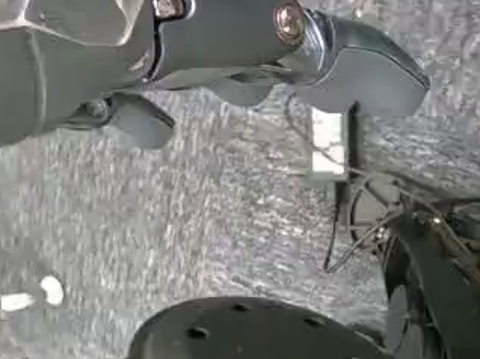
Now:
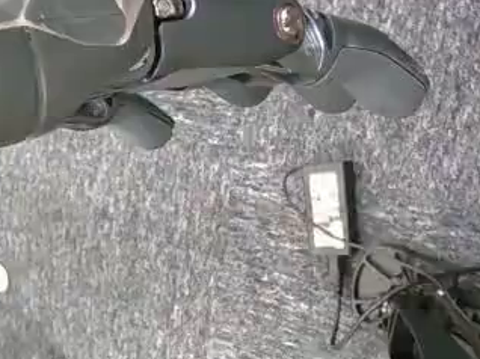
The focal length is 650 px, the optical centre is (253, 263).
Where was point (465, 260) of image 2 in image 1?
[462, 190]
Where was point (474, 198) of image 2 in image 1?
[476, 129]
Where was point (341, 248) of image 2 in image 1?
[340, 173]
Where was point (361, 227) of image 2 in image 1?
[361, 153]
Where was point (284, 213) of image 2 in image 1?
[284, 136]
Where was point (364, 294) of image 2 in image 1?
[360, 221]
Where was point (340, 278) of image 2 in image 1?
[336, 204]
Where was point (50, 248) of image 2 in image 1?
[42, 163]
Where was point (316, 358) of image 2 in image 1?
[307, 282]
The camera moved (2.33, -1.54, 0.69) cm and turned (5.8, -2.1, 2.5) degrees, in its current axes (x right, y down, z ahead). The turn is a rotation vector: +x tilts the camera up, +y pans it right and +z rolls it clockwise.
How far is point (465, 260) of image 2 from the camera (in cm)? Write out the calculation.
In image 1: (462, 190)
Lens distortion: small
Corrected for the turn = (462, 190) rotated by (-5.8, 2.1, -2.5) degrees = (485, 246)
Parallax in x = 485 - 465 = 20 px
Pixels from centre = 485 - 253 = 232 px
Depth = (focal length × move right - pixels from centre × move ahead) / parallax = (650 × 2.33 - 232 × 0.69) / 20 = (1514.5 - 160.08) / 20 = 1354.42 / 20 = 67.7 cm
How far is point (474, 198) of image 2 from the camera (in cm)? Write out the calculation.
In image 1: (476, 129)
Lens distortion: small
Corrected for the turn = (476, 129) rotated by (-5.8, 2.1, -2.5) degrees = (494, 185)
Parallax in x = 494 - 474 = 20 px
Pixels from centre = 494 - 253 = 241 px
Depth = (focal length × move right - pixels from centre × move ahead) / parallax = (650 × 2.33 - 241 × 0.69) / 20 = (1514.5 - 166.29) / 20 = 1348.21 / 20 = 67.4 cm
